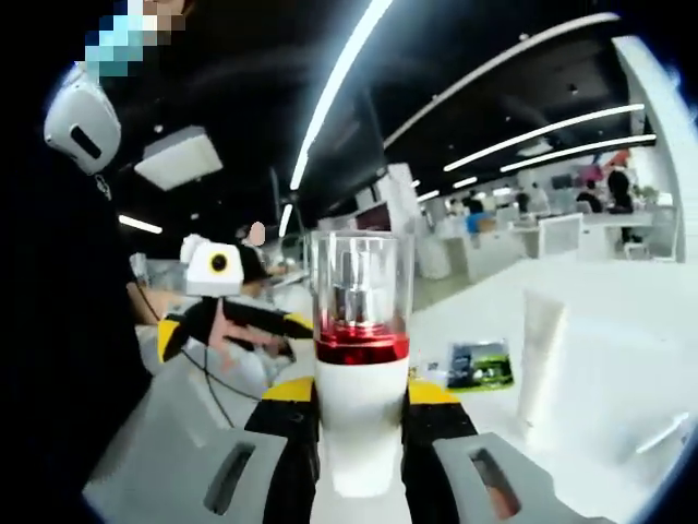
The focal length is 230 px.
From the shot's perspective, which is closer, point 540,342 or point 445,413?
point 445,413

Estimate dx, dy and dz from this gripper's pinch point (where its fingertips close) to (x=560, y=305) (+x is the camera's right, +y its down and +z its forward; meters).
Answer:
(0.150, -0.030, 0.009)

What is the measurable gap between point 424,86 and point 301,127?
1740 millimetres

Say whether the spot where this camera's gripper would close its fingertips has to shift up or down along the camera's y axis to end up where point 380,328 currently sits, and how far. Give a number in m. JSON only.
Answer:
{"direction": "up", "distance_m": 0.036}

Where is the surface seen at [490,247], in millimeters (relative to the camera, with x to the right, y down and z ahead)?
(1525, -314, 2454)

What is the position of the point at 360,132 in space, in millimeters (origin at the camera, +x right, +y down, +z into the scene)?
(-6, -421, 601)

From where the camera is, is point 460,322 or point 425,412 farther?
point 460,322

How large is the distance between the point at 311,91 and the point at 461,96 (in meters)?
2.145

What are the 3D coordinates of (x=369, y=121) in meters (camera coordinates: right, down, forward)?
(0.019, -0.426, 0.550)

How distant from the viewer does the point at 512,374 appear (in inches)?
11.67

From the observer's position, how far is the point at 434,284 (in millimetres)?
3633

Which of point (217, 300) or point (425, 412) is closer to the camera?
point (425, 412)

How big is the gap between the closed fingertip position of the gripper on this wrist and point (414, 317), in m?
0.598

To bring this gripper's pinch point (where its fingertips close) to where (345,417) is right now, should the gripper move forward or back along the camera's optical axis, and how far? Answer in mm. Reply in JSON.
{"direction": "back", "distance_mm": 49}

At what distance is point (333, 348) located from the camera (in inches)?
3.11

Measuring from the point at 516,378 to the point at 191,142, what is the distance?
9.697 ft

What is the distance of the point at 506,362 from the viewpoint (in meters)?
0.332

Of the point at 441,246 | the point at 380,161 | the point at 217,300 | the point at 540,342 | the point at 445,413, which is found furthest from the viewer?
the point at 441,246

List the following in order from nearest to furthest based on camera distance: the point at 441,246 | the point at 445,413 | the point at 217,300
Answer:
the point at 445,413
the point at 217,300
the point at 441,246

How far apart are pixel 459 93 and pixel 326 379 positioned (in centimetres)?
370.4

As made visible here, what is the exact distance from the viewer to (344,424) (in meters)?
0.079

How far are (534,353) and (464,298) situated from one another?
0.588m

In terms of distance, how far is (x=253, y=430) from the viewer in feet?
0.190

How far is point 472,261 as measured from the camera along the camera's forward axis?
9.114ft

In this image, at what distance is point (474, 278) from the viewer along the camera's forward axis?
2817 millimetres

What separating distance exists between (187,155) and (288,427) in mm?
3022

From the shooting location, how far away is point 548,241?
50.03 inches
